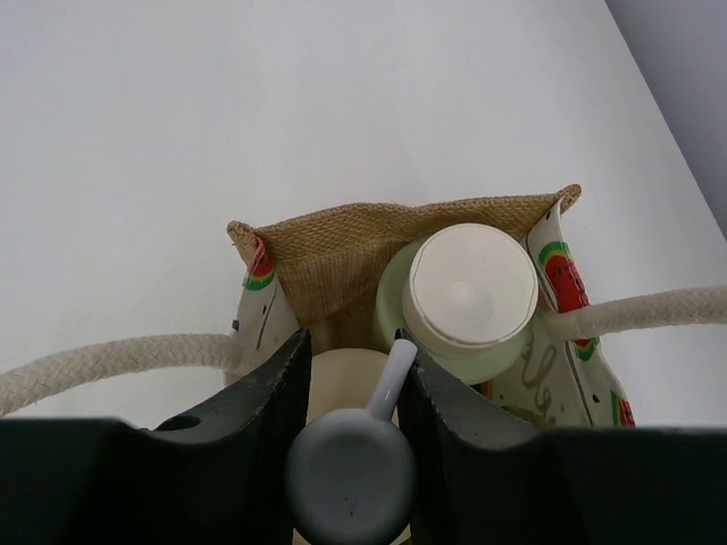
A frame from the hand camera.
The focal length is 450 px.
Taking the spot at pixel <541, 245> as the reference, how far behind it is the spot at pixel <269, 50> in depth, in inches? 8.5 in
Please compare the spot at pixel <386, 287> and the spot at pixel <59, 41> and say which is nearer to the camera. the spot at pixel <386, 287>
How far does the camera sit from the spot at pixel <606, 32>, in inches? 16.3 in
